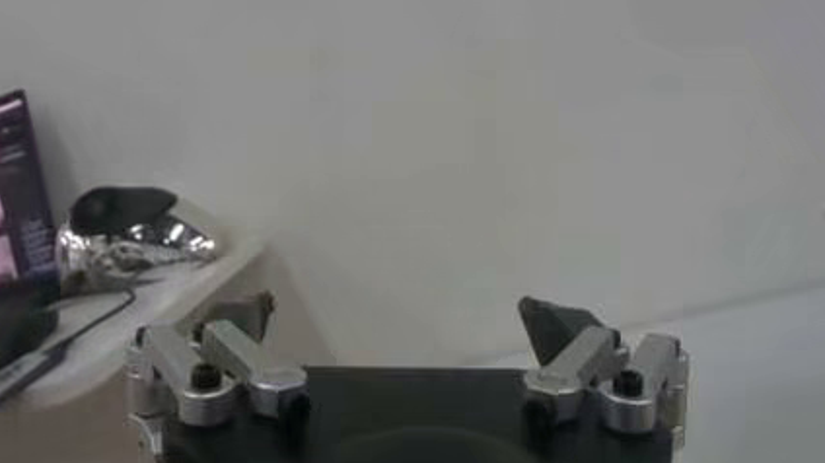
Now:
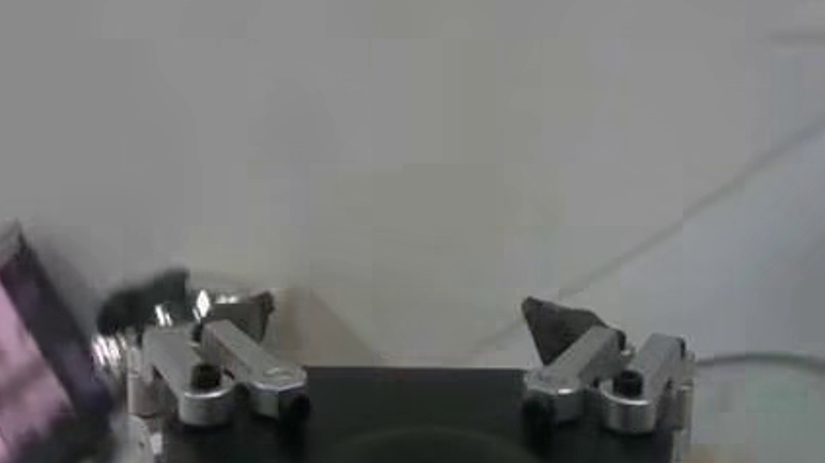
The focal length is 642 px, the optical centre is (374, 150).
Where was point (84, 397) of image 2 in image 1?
[31, 273]
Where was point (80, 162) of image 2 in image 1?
[106, 52]
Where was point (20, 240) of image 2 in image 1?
[21, 103]
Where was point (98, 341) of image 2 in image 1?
[65, 234]
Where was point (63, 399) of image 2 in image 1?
[9, 265]
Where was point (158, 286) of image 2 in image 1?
[139, 203]
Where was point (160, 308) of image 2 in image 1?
[137, 228]
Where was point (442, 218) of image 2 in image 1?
[429, 232]
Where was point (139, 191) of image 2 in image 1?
[152, 101]
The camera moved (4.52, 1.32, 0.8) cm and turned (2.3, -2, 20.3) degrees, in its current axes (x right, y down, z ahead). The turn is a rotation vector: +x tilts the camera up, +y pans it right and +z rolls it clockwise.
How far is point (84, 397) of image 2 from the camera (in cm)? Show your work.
Match in image 1: (31, 273)
Lens distortion: small
Corrected for the turn = (31, 273) rotated by (-2.3, 2, -20.3) degrees = (123, 405)
Shift in x = 123 − 84 = 39 px
Pixels from centre = 123 − 374 = -251 px
Depth = (focal length × move right − pixels from centre × move ahead) / shift = (642 × 4.52 − (-251) × 0.8) / 39 = (2901.84 − (-200.8)) / 39 = 3102.64 / 39 = 79.6 cm
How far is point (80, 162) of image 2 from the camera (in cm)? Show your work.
Match in image 1: (106, 52)
Lens distortion: small
Corrected for the turn = (106, 52) rotated by (-2.3, 2, -20.3) degrees = (120, 172)
Shift in x = 120 − 80 = 40 px
Pixels from centre = 120 − 374 = -254 px
Depth = (focal length × move right − pixels from centre × move ahead) / shift = (642 × 4.52 − (-254) × 0.8) / 40 = (2901.84 − (-203.2)) / 40 = 3105.04 / 40 = 77.6 cm
